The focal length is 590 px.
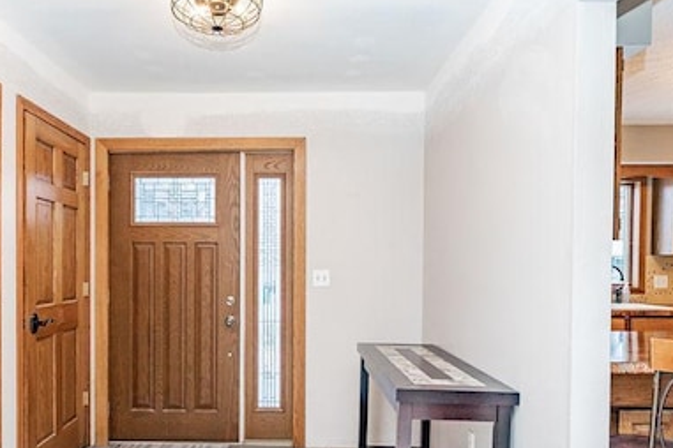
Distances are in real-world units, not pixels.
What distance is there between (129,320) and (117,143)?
1.19 m

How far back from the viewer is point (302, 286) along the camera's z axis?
12.7 ft

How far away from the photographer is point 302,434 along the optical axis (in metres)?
3.78

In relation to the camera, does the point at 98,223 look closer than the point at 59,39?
No

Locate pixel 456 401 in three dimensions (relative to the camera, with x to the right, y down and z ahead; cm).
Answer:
(46, 68, 224)

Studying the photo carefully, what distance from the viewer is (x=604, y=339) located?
72.2 inches

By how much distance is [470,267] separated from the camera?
2.85 metres

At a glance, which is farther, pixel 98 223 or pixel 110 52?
pixel 98 223

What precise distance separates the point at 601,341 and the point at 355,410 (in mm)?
2277

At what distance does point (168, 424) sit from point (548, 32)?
326 centimetres

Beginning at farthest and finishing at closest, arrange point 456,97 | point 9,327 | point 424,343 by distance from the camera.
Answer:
1. point 424,343
2. point 456,97
3. point 9,327

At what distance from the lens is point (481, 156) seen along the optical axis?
275 cm

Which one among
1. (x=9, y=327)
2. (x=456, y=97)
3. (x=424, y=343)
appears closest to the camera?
(x=9, y=327)

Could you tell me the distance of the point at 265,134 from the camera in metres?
3.90

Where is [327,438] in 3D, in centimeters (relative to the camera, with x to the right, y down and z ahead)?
(-6, 143, 380)

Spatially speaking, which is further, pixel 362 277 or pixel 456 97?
pixel 362 277

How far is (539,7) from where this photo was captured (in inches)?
86.1

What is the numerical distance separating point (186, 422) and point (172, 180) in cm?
167

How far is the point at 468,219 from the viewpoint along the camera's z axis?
2904 millimetres

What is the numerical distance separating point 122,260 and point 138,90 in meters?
1.12

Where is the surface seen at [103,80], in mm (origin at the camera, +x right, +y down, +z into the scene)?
(-1443, -881, 3602)

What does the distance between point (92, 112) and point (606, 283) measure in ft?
10.8

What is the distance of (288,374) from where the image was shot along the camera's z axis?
13.0 ft
